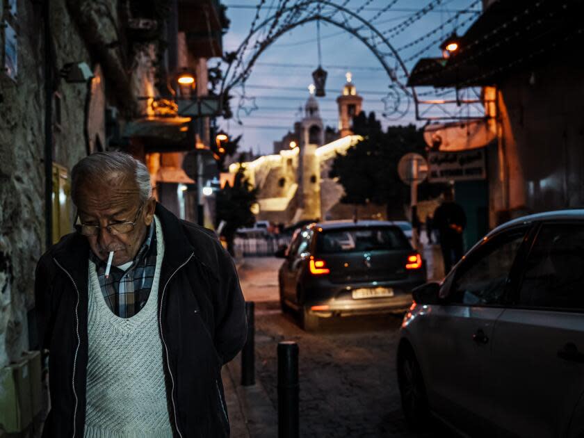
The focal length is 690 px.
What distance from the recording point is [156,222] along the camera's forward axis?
2729 mm

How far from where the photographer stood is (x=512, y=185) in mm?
15102

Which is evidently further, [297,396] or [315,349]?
[315,349]

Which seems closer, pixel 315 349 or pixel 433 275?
pixel 315 349

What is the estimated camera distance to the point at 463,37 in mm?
12906

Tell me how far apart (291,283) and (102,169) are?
29.0 ft

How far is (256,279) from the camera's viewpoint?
2038 cm

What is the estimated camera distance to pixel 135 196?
101 inches

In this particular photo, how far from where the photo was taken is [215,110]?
51.1 ft

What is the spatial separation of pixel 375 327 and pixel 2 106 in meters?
7.22

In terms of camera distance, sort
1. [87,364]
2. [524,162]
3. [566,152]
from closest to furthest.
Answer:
[87,364] → [566,152] → [524,162]

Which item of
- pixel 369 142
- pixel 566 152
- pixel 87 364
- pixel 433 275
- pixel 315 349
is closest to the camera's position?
pixel 87 364

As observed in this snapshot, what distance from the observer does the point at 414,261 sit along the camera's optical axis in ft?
33.6

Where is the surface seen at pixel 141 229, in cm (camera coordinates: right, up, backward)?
(-58, -4, -263)

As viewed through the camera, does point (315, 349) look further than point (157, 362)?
Yes

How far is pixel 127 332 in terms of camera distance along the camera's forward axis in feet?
8.04

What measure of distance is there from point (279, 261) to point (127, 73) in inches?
739

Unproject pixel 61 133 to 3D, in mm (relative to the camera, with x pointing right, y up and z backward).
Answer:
(-2422, 902, -7230)

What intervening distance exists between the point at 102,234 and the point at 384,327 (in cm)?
831

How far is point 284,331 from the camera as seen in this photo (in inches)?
414

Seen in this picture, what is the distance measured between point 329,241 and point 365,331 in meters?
1.43

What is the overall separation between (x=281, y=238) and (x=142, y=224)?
43.9 metres

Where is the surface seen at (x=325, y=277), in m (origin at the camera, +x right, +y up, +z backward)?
(0.49, -0.84, -9.98)
